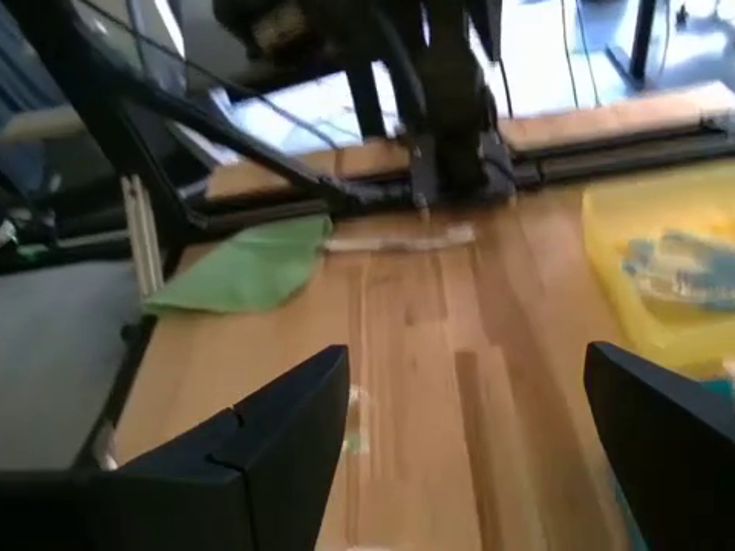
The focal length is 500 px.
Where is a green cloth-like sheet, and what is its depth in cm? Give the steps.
Location: (247, 276)
Endpoints: (152, 295), (317, 254)
Size in pixels = sqrt((317 - 152)**2 + (295 - 254)**2) = 170 px
Real size ~ 18.2 cm
Depth = focal length * real size / size in pixels = 500 * 18.2 / 170 = 53.5 cm
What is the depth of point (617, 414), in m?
0.091
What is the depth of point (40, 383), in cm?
157.3
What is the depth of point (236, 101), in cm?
88.4
